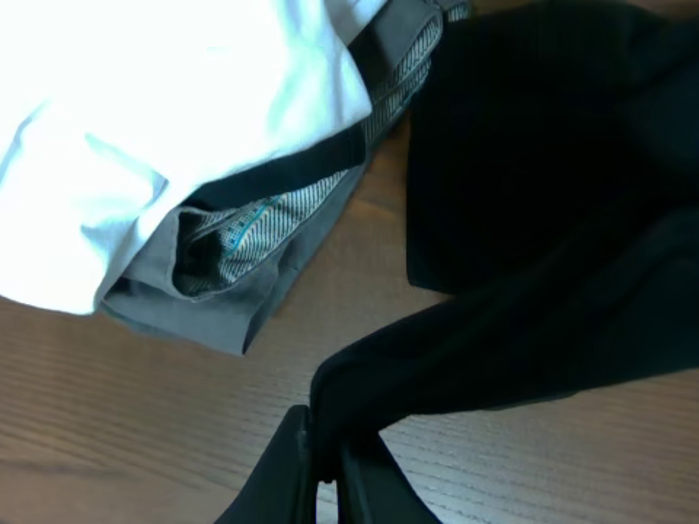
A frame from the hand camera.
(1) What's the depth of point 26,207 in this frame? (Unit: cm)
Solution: 17.1 centimeters.
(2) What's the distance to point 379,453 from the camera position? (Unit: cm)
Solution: 7.1 centimeters.
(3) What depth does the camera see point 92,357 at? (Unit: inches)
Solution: 12.1 inches.
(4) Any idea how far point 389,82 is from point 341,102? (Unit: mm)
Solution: 74 millimeters.
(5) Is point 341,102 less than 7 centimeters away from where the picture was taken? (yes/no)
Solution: No.
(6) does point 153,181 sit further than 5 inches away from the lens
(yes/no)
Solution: Yes.
